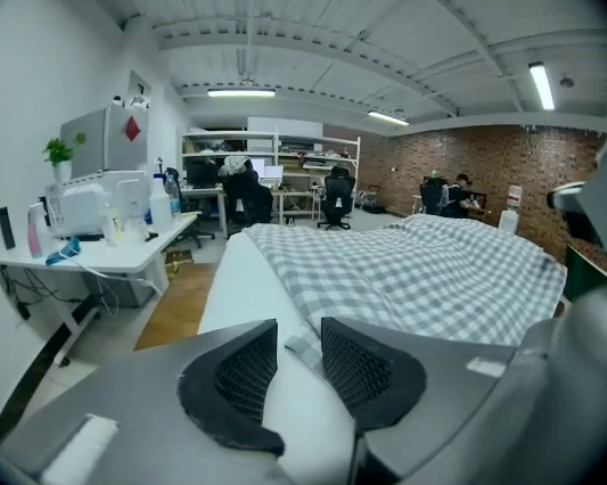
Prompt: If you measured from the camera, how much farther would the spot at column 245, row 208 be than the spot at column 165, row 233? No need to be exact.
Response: 1.5 meters

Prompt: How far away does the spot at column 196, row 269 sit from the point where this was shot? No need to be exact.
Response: 0.4 meters

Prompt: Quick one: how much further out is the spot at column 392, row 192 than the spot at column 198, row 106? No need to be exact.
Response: 2.0 meters

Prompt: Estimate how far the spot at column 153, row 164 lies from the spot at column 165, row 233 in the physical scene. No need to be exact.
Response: 1.9 meters

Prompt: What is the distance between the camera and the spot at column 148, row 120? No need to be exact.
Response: 1.3 meters

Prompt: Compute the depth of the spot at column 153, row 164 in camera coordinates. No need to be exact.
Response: 1.6 meters

